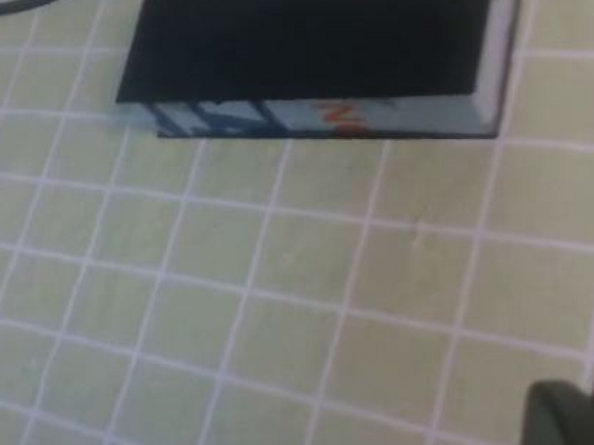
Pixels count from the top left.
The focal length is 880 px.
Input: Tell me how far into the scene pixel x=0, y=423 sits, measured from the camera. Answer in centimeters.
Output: 43.1
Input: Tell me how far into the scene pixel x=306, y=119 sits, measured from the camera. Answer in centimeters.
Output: 39.2
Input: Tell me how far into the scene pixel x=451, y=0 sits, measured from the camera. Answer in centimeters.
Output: 35.9
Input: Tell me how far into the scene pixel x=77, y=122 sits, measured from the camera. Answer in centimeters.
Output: 48.6
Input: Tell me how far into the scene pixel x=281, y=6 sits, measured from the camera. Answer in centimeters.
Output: 39.5
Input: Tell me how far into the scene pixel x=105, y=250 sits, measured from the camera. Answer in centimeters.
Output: 43.9
